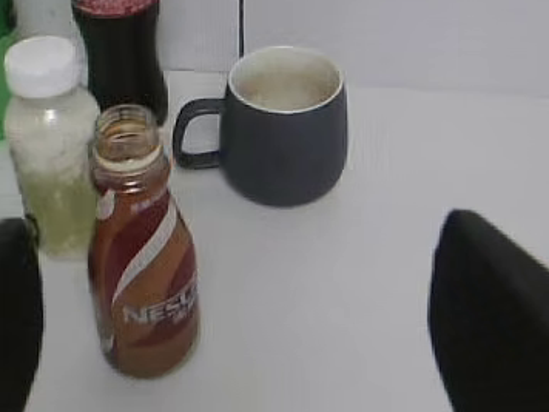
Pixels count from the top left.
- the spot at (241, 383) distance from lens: 0.42 metres
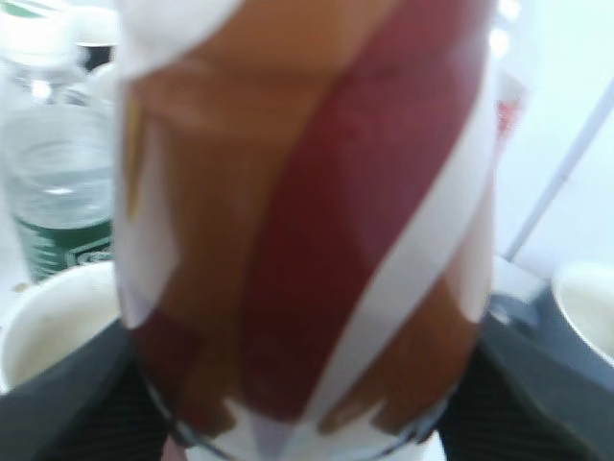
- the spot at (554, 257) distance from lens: 0.38 metres
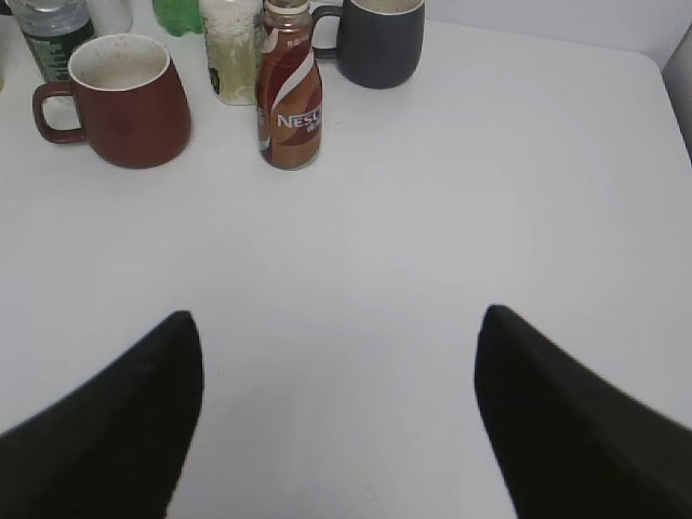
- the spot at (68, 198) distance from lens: 0.44 metres
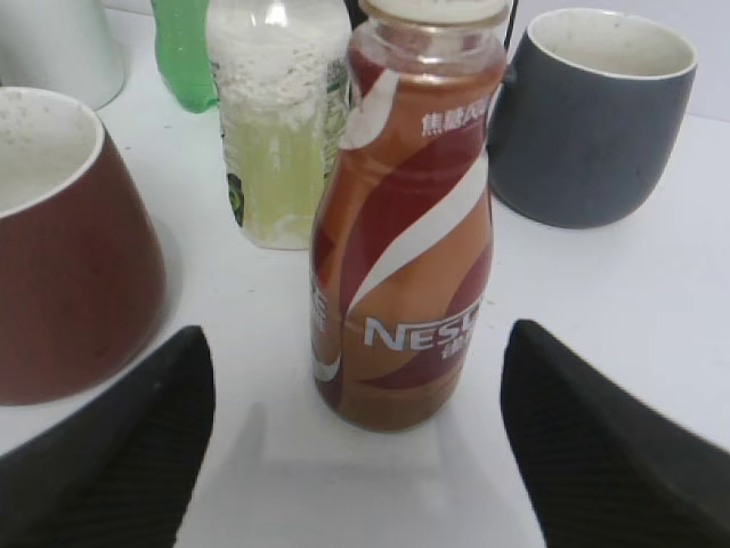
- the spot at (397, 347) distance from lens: 0.16 metres
